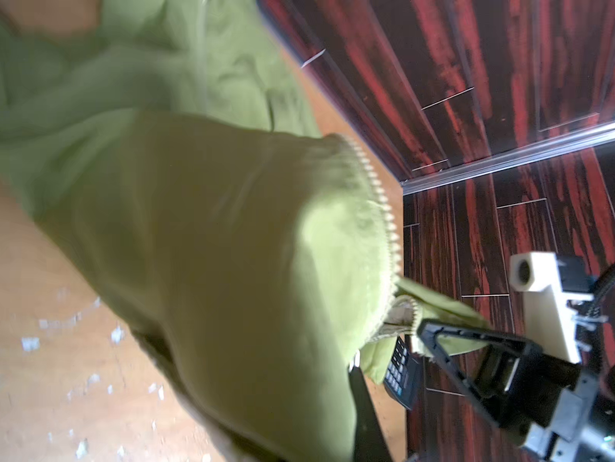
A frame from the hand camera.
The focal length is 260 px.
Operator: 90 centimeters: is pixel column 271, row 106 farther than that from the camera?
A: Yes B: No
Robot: B
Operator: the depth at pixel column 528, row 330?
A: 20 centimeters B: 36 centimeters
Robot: A
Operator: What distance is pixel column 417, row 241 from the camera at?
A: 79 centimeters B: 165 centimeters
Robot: A
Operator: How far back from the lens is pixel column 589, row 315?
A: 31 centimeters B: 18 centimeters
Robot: B
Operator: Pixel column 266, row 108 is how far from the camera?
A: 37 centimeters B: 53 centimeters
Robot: A
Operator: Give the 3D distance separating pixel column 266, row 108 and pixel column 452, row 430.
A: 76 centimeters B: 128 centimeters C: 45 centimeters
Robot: A
